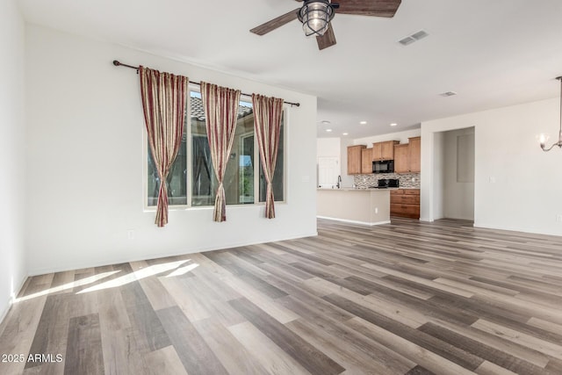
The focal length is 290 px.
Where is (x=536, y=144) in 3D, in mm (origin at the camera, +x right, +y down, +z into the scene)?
(5421, -914, 6078)

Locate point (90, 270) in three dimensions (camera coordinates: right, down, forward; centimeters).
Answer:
(-228, 99, 343)

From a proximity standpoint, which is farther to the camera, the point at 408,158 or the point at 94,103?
the point at 408,158

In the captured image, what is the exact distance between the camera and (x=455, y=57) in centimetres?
397

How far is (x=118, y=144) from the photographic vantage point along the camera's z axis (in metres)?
3.69

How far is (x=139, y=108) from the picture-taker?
12.5ft

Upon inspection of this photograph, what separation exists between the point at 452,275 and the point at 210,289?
2723 millimetres

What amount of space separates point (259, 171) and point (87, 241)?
269cm

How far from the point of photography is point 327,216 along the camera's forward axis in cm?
847

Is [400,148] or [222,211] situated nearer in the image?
[222,211]

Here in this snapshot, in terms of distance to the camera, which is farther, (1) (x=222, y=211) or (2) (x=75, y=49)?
(1) (x=222, y=211)

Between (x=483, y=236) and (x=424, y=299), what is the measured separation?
4.10 meters

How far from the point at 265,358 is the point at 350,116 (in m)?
6.71

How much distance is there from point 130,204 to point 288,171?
270 centimetres

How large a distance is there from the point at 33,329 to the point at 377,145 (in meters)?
9.69

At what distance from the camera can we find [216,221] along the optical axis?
14.6ft

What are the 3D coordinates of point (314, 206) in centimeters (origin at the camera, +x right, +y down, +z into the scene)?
(68, 39, 572)

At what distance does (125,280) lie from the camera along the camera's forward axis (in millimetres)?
3088

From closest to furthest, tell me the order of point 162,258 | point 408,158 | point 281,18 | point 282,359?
1. point 282,359
2. point 281,18
3. point 162,258
4. point 408,158

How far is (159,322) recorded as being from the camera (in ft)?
7.11

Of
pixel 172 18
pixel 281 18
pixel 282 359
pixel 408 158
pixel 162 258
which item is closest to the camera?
pixel 282 359

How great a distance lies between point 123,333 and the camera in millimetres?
2018

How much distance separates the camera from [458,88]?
5242 millimetres
